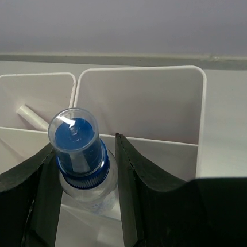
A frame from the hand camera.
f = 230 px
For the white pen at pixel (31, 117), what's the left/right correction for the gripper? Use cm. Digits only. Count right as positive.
-6.8
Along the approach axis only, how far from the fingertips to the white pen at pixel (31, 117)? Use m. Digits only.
0.074
